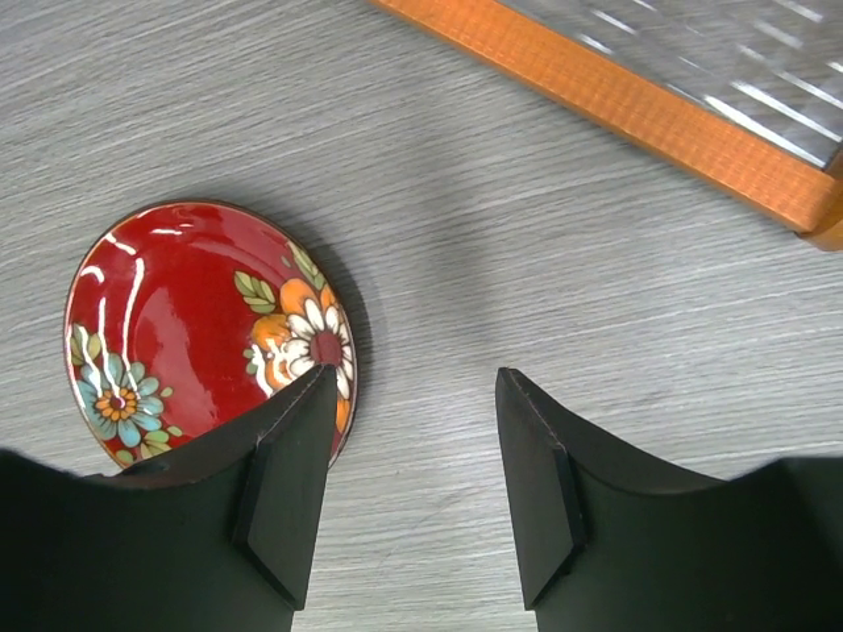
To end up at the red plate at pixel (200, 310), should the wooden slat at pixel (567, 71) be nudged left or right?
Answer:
left
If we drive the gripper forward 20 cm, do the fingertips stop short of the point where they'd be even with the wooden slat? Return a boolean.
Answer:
false
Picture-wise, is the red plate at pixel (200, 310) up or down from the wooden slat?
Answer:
down
